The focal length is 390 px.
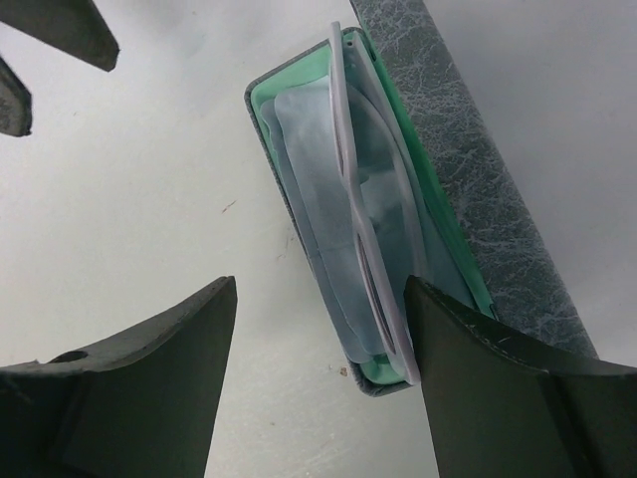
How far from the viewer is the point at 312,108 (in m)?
0.185

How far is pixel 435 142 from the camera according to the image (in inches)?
5.20

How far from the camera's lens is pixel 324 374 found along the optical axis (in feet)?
0.619

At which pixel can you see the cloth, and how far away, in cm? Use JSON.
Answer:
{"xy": [304, 179], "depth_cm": 18.3}

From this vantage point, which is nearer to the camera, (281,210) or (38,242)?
(281,210)

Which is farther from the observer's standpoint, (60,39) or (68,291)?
(68,291)

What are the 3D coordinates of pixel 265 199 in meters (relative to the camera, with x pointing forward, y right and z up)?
(0.202, -0.030, 0.022)

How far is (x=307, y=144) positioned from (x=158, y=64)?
11.4cm

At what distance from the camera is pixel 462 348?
0.298 ft

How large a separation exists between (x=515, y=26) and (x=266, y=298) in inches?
6.90

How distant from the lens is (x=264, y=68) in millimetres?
207

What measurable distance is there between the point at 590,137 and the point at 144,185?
0.225 meters

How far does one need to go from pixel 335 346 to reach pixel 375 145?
0.095 meters

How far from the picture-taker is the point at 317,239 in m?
0.180

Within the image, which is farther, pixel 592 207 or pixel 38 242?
pixel 38 242

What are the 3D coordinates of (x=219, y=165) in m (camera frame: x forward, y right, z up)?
(0.210, -0.056, 0.041)

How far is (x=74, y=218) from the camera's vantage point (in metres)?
0.235

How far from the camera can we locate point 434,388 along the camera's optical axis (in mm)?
113
